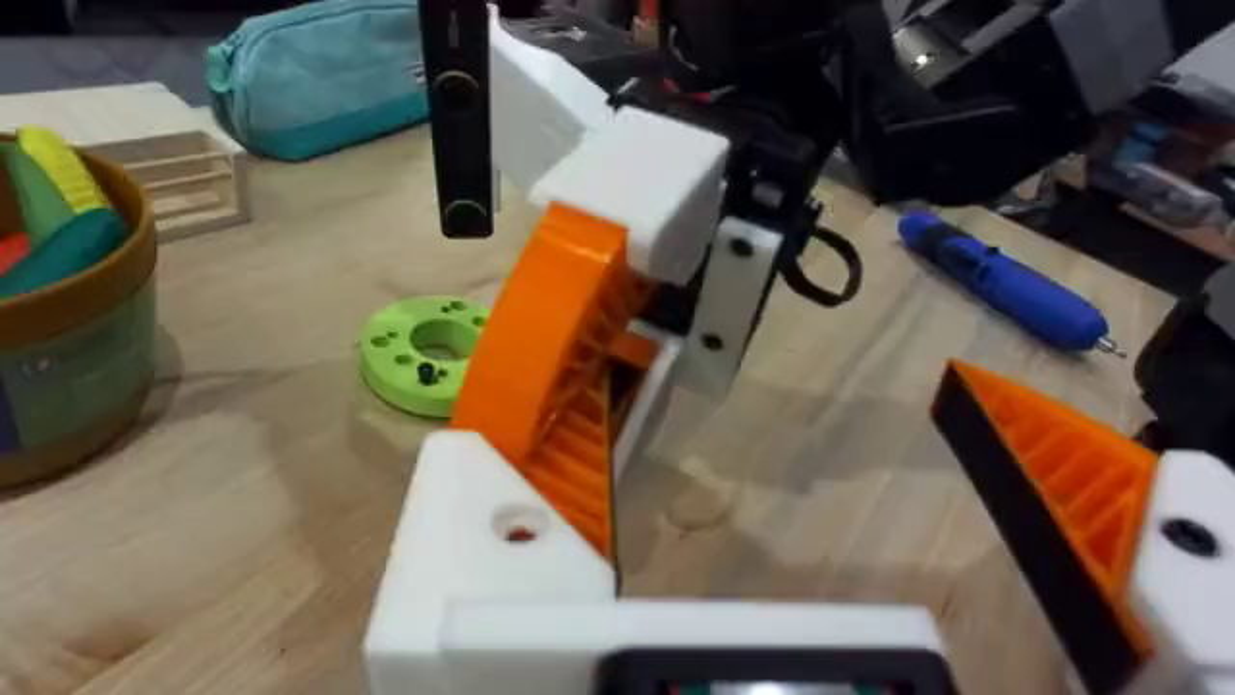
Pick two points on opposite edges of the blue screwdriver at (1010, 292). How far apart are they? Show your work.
Physical size ≈ 4.6 cm
Opposite edges: (1000, 311), (1026, 266)
Apparent size = √((1026 − 1000)² + (311 − 266)²) = 52 px
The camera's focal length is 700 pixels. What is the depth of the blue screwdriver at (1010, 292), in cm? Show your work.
Distance = focal length × physical size / apparent size = 700 × 4.6 / 52 = 61.9 cm
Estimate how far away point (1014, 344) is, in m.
0.609
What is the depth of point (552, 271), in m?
0.142
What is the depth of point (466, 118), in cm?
30.8
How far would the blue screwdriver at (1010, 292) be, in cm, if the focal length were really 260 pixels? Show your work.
Distance = focal length × physical size / apparent size = 260 × 4.6 / 52 = 23.0 cm
